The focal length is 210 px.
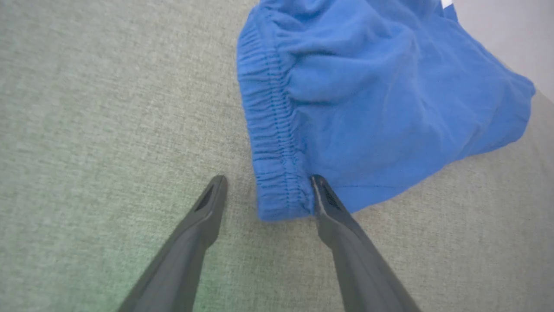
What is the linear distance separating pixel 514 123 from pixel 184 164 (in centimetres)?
24.9

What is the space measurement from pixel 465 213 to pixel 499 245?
0.163 feet

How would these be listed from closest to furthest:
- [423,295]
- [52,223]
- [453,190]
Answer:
[52,223], [423,295], [453,190]

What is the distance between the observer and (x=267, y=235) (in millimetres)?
110

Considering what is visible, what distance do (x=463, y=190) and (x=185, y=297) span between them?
0.20 metres

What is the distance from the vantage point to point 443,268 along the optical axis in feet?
0.46

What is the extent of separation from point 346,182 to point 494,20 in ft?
2.12

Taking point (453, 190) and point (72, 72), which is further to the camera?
point (453, 190)

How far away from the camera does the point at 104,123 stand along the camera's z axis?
0.320 ft

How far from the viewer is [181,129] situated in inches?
4.22

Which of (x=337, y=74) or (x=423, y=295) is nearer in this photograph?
(x=337, y=74)

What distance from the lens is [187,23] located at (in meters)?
0.12

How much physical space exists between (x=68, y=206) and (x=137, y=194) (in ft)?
0.09

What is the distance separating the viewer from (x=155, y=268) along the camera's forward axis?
0.06 meters

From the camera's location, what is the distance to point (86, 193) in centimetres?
9.0

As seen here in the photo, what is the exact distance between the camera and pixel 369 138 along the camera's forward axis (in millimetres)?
97

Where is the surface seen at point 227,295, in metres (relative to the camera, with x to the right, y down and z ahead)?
(-0.023, 0.062, 0.099)

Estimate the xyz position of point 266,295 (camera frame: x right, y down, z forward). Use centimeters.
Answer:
(-0.5, 6.5, 10.4)

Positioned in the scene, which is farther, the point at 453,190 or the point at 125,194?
the point at 453,190

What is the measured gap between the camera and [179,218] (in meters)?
0.10

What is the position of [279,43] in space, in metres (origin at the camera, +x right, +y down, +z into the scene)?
(0.001, -0.050, 0.087)

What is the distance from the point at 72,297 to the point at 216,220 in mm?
68

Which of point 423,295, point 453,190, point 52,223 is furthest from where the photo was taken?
point 453,190
